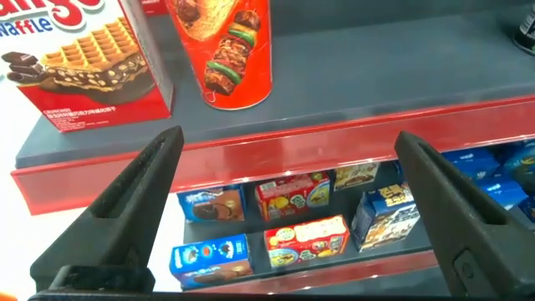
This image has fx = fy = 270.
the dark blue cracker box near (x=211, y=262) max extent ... 13 cm
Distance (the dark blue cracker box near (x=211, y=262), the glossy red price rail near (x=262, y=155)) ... 32 cm
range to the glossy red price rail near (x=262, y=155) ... 21 cm
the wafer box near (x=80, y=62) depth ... 18 cm
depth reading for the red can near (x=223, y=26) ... 18 cm
